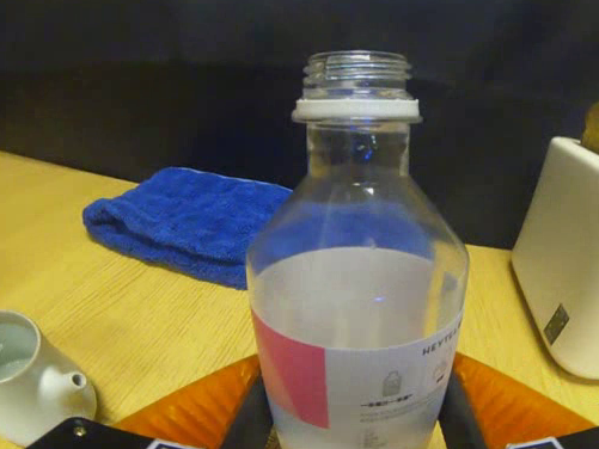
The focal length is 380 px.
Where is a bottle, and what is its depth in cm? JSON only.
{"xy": [358, 254], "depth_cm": 8.2}
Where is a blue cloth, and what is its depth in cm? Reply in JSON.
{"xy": [183, 222], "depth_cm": 31.2}
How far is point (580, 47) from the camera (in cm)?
32.1
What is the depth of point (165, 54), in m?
0.361
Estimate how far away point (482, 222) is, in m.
0.417
